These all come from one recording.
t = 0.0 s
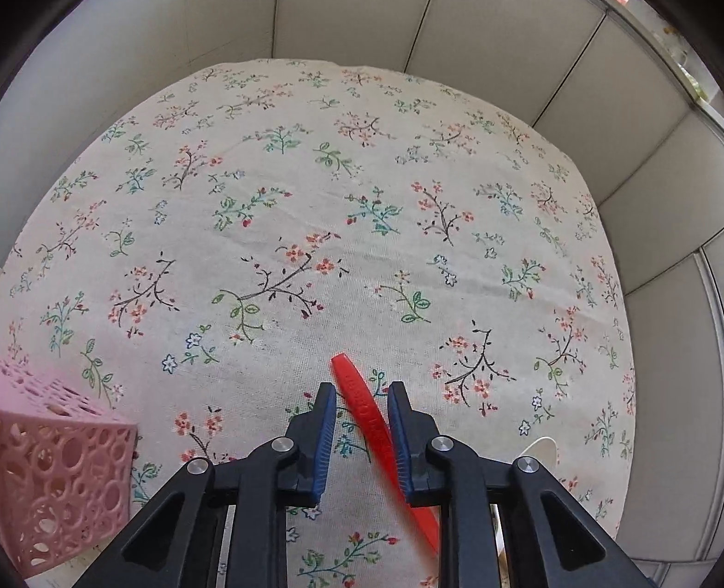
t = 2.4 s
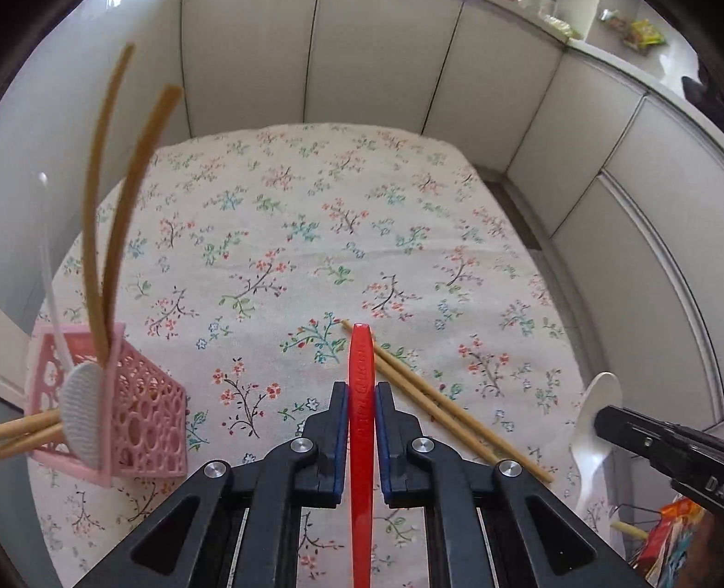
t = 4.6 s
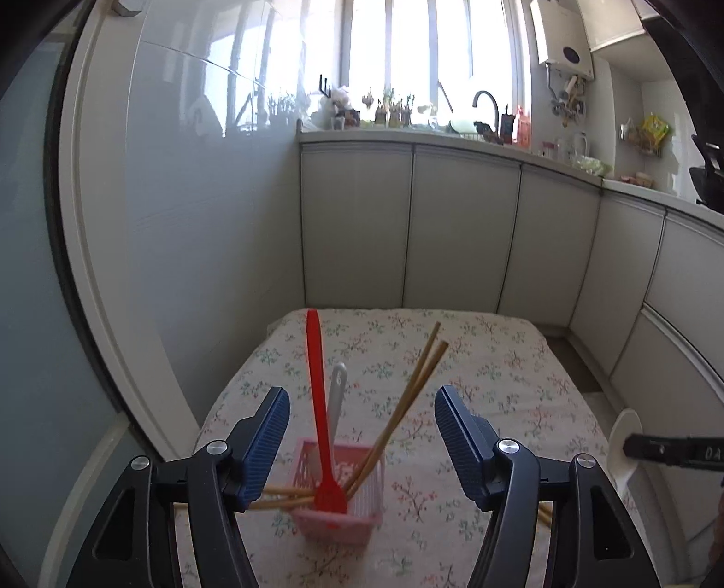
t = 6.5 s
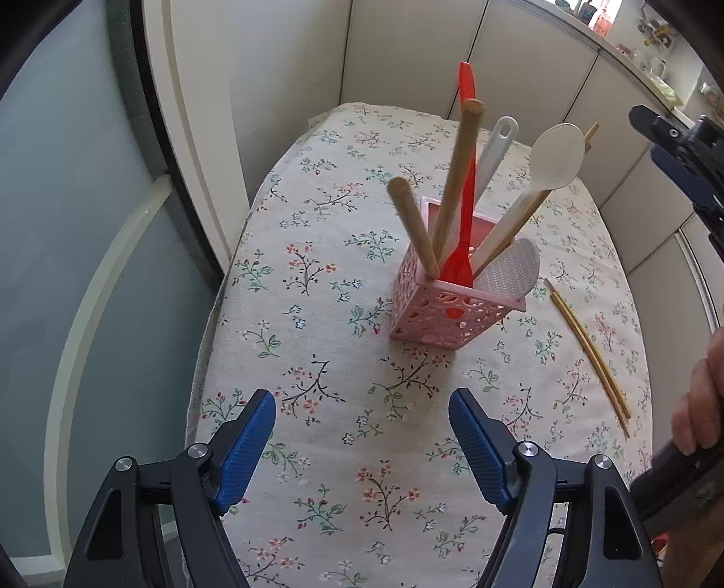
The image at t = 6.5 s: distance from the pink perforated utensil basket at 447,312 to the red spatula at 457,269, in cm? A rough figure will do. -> about 3 cm
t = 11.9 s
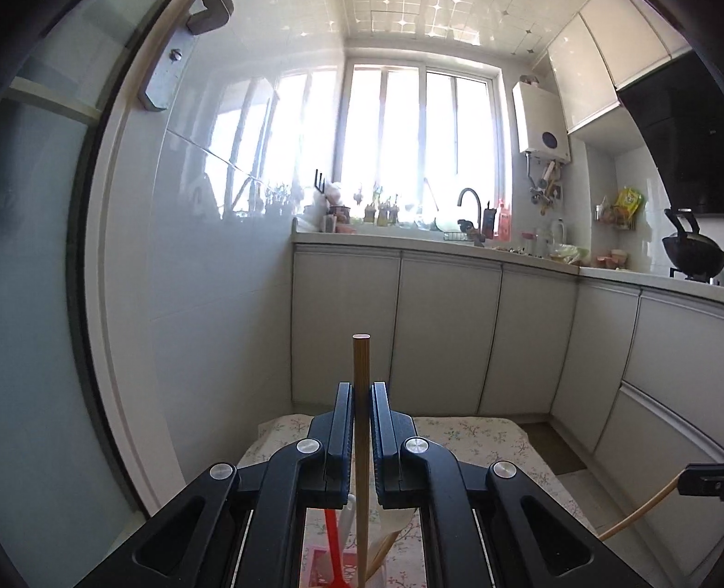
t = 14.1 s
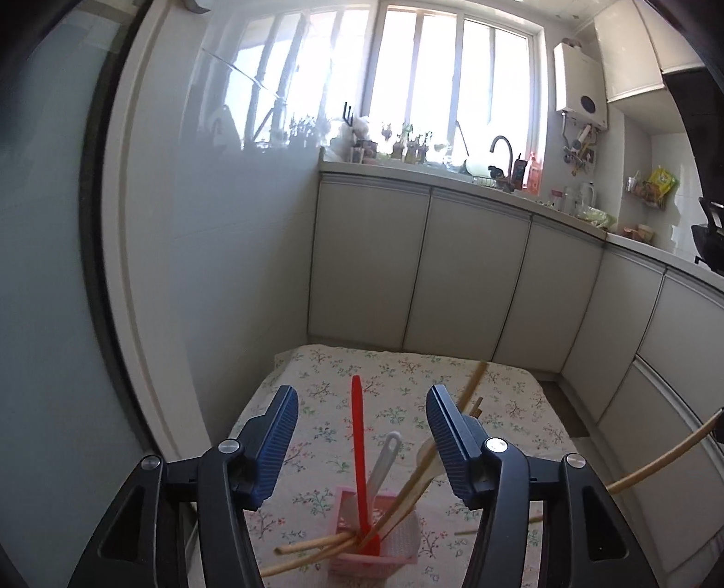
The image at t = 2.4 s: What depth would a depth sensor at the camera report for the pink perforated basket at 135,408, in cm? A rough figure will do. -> about 10 cm
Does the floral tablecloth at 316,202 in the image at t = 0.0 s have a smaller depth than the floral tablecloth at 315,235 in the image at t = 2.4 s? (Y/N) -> Y
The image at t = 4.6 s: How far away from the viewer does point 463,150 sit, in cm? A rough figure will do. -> about 85 cm
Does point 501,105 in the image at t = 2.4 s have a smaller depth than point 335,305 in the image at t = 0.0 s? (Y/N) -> N
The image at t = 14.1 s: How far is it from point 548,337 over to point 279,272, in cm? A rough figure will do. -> about 111 cm
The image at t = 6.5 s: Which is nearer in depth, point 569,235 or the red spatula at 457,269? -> the red spatula at 457,269
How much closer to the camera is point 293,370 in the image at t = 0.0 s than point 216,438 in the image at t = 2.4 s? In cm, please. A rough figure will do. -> 3 cm
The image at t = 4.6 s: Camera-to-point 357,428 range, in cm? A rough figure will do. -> about 35 cm
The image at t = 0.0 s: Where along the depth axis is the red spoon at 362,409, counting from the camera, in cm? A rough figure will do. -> about 13 cm
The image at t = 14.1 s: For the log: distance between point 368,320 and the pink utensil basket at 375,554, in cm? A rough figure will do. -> about 96 cm
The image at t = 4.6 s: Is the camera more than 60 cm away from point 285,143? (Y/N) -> Y
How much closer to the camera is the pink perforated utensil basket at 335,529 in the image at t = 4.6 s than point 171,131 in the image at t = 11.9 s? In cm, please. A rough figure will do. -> 14 cm
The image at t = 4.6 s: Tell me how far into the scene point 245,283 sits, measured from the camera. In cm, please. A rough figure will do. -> about 67 cm
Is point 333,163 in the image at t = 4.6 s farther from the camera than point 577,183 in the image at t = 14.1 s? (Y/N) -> N
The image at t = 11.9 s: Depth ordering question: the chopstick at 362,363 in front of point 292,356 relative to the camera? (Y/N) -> Y
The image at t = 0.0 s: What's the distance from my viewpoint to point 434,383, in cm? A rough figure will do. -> about 14 cm
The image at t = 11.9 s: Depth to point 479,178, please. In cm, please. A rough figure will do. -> about 162 cm
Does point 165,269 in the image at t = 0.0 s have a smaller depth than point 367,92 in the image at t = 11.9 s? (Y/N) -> Y
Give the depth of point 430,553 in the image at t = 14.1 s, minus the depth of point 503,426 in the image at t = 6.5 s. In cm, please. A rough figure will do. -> 14 cm
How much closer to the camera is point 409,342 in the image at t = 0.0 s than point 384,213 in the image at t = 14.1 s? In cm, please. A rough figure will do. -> 83 cm
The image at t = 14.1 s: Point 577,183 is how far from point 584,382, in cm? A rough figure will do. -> about 116 cm
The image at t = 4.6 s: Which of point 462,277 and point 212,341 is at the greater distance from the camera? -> point 462,277
